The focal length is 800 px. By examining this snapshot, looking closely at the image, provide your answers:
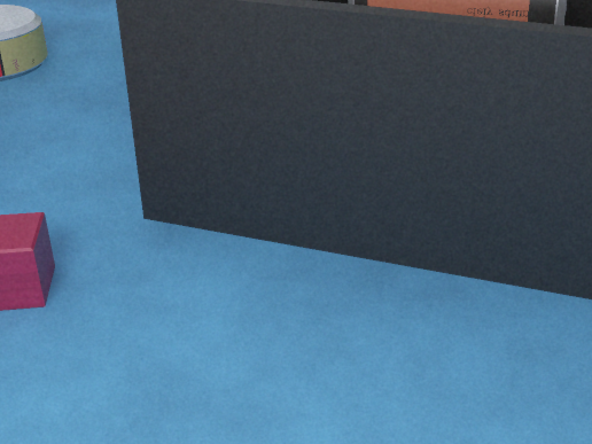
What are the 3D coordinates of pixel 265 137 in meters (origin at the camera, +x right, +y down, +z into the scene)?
(-0.014, -0.039, 0.371)

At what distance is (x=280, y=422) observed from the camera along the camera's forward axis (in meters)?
0.296

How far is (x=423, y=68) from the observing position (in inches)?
12.91

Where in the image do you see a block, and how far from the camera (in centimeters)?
(6,262), 34.2 centimeters

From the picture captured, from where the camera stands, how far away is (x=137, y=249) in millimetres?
396

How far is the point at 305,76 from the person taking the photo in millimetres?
348

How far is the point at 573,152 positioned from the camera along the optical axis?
12.76 inches

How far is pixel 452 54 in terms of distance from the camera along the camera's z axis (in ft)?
1.053

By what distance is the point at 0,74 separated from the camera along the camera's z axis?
22.82 inches

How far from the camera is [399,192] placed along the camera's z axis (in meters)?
0.361
